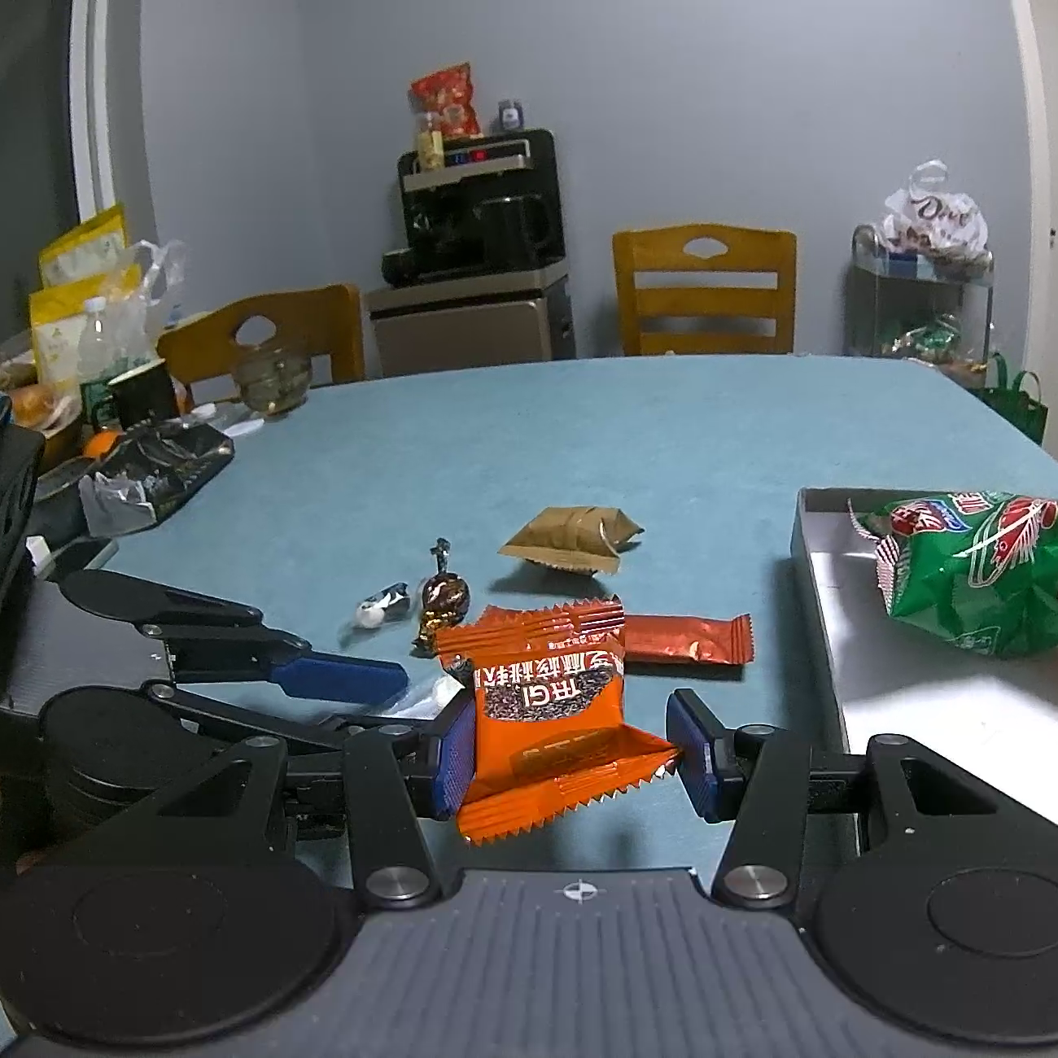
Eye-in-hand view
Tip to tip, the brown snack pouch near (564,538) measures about 2.5 inches.
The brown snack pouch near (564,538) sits 12.5 inches from the camera.
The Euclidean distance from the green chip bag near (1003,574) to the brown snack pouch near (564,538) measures 8.4 inches.
